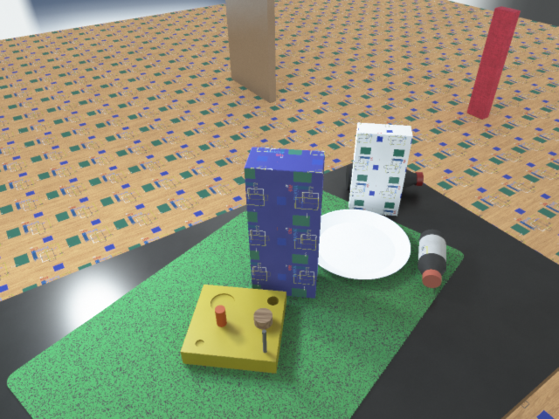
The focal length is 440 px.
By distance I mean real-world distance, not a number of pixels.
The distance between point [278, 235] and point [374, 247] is 10 inches.
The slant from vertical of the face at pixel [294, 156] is 90 degrees.
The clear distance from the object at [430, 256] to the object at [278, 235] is 7 inches.
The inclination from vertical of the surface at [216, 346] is 90 degrees.
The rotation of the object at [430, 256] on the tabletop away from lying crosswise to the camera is 74 degrees.
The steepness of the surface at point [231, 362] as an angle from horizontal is 90 degrees.
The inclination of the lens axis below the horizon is 38 degrees.
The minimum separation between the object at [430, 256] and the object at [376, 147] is 4 inches.
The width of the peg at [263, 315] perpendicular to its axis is 1 inch.
